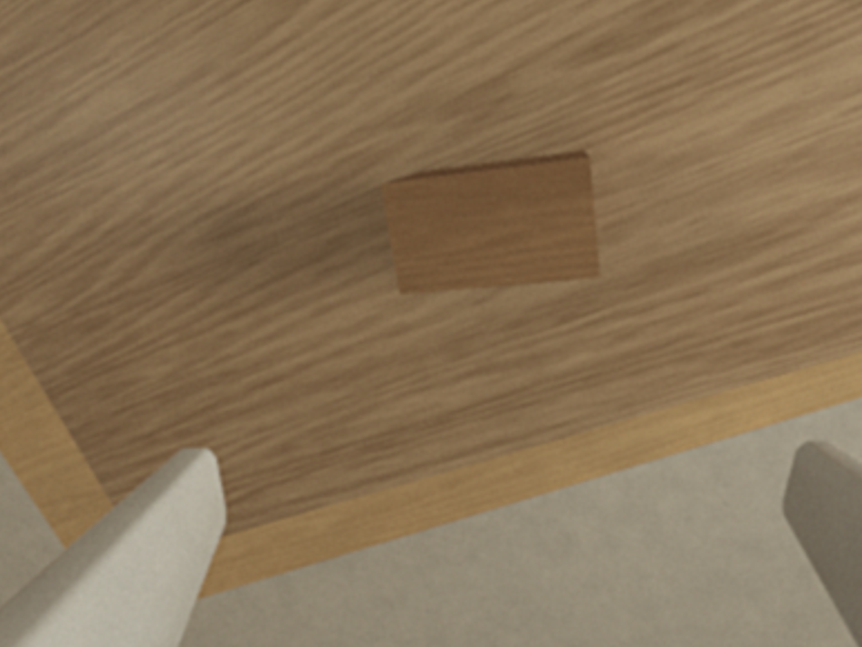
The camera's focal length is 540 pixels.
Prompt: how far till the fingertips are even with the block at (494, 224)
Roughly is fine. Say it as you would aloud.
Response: twelve centimetres

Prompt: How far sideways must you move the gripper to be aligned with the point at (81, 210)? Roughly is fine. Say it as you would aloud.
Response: left: twenty-two centimetres

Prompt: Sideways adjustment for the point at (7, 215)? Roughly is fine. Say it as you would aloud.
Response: left: twenty-seven centimetres

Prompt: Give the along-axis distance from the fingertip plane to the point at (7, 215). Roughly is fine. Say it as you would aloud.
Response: twenty-four centimetres

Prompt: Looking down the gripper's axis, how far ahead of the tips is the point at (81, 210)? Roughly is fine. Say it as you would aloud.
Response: twenty-three centimetres

